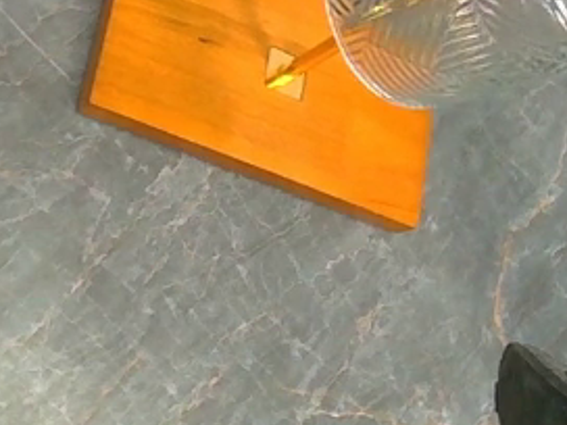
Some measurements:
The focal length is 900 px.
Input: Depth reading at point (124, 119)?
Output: About 45.5 centimetres.
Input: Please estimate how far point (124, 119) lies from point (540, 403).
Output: About 35.6 centimetres.
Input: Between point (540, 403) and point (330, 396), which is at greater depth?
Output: Point (330, 396).
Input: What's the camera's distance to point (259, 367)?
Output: About 48.7 centimetres.
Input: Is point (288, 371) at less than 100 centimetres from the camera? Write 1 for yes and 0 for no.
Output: 1
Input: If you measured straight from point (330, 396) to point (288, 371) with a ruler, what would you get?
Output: About 3.1 centimetres.
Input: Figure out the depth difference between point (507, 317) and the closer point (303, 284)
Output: About 8.3 centimetres.
